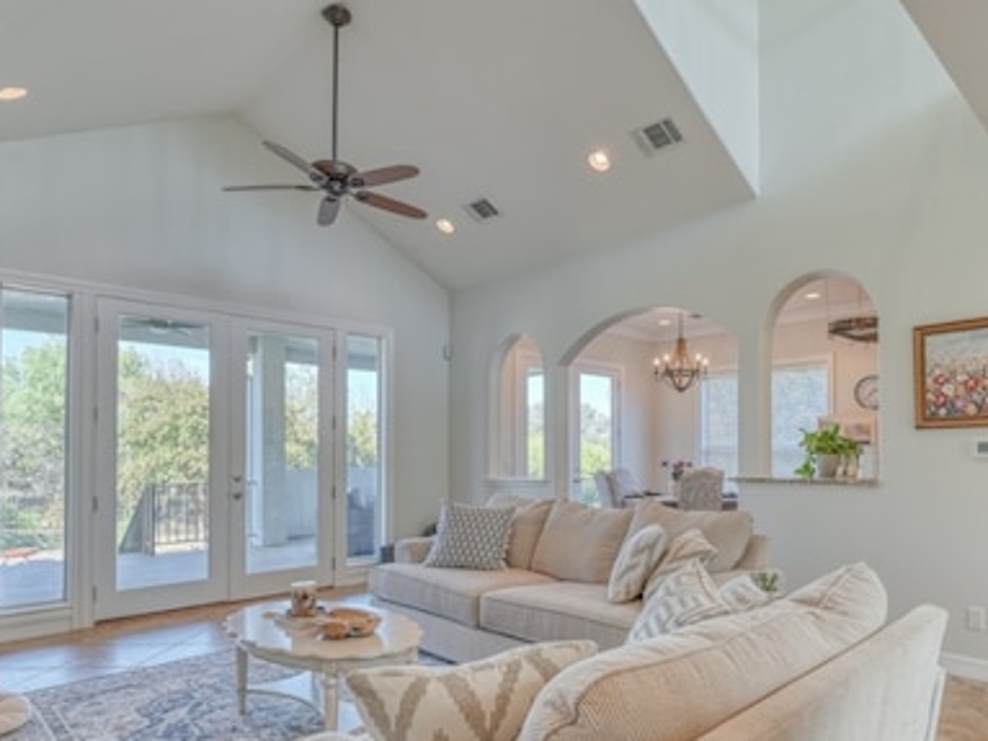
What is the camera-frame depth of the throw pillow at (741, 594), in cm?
187.3
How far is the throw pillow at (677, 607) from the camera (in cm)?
192.8
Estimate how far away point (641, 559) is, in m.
3.69
